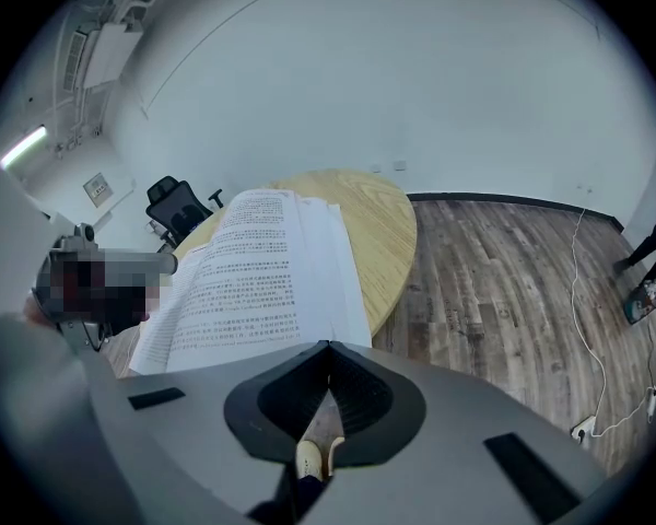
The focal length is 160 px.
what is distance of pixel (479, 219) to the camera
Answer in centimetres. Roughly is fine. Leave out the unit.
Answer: 108
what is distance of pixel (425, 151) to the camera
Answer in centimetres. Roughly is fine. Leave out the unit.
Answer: 111
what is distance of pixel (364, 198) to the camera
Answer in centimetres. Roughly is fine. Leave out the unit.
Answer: 27
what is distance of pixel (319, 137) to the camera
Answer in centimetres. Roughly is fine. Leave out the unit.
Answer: 123
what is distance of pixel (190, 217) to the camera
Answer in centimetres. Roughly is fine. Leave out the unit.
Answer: 135
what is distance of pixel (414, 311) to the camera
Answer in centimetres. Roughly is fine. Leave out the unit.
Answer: 81
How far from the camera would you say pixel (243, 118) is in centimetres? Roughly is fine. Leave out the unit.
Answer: 117
